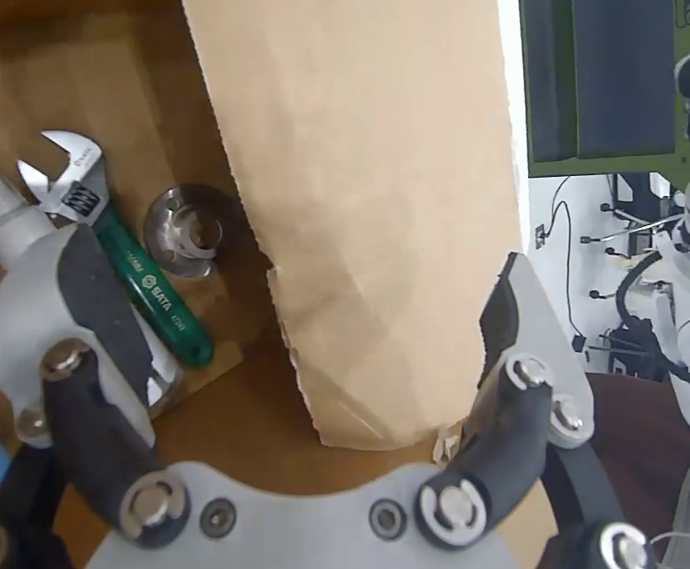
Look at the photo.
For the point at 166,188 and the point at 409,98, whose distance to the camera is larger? point at 166,188
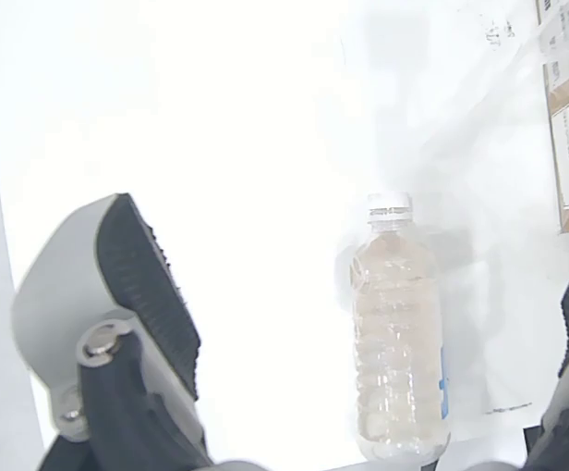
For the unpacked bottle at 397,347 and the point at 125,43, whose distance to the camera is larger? point at 125,43
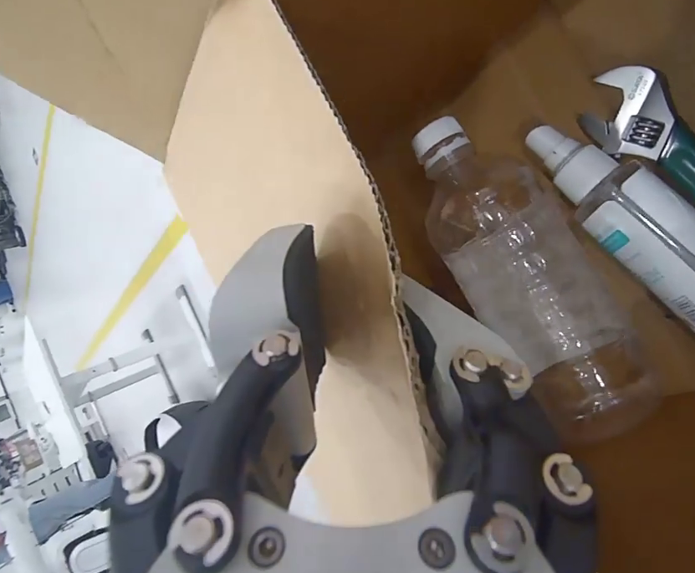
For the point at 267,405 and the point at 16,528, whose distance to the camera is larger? point at 16,528
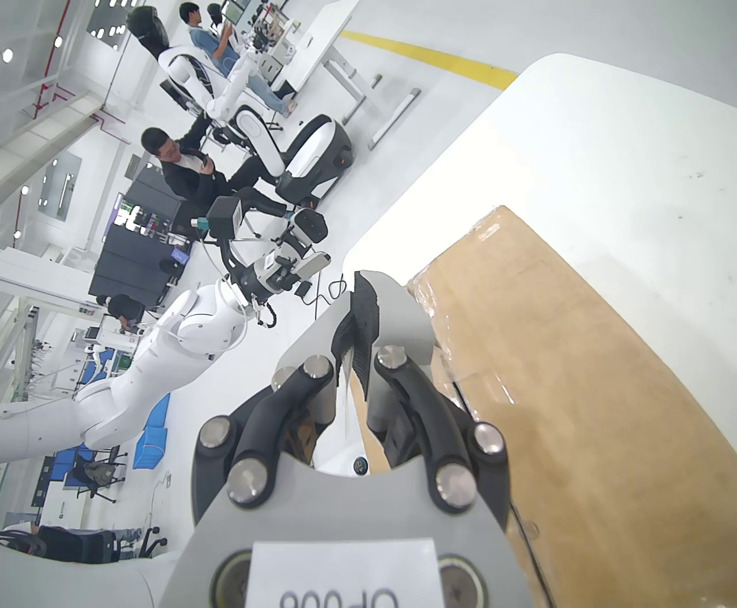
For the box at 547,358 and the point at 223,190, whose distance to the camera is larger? point at 223,190
